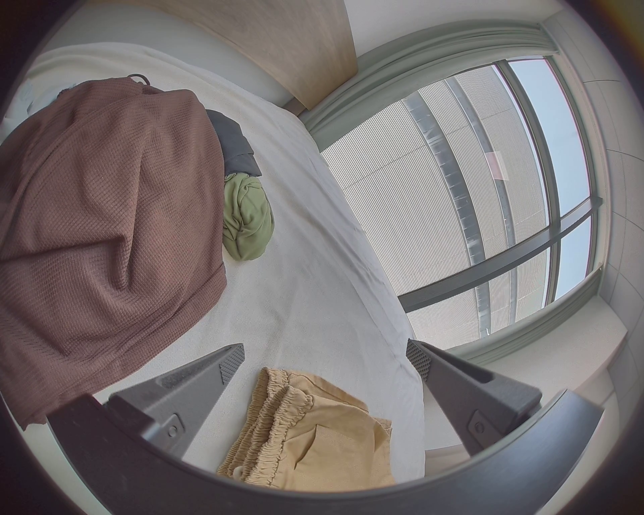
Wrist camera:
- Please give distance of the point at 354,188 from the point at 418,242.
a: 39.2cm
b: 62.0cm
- b
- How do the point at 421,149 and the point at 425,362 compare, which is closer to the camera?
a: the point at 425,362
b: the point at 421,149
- a
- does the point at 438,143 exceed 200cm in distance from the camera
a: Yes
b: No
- b
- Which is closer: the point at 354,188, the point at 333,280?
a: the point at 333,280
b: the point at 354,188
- a
